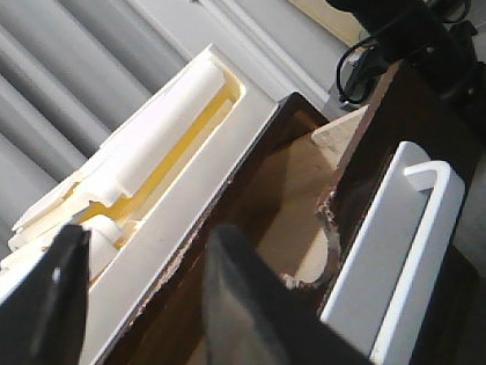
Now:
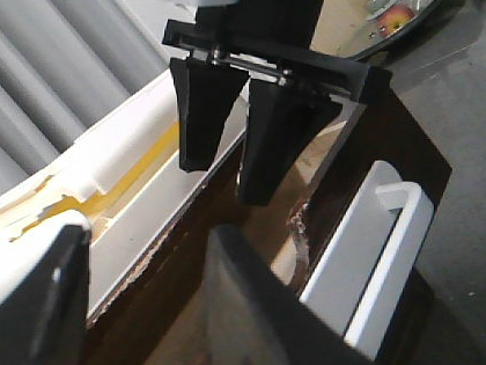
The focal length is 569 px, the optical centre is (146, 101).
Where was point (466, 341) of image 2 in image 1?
out of view
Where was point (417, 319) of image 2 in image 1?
[460, 299]
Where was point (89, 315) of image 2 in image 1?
[125, 317]
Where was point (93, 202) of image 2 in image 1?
[120, 206]
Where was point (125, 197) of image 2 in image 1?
[152, 198]
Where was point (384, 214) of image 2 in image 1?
[415, 196]
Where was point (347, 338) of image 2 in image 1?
[384, 324]
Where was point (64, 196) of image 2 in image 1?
[91, 202]
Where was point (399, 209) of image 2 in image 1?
[430, 189]
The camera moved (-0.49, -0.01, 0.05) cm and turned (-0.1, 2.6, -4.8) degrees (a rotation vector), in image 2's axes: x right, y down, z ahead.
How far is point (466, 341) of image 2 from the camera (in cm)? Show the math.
Same point in image 1: out of view, so can't triangulate
Depth by eye ~ 40.4 cm
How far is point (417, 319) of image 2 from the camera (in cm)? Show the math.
Same point in image 1: (460, 299)
Lens distortion: small
With the camera's turn undone = (460, 299) rotated by (0.1, -2.6, 4.8) degrees = (410, 317)
Disparity in x = 410 - 417 = -7 px, too small to triangulate
Depth by eye ~ 44.1 cm
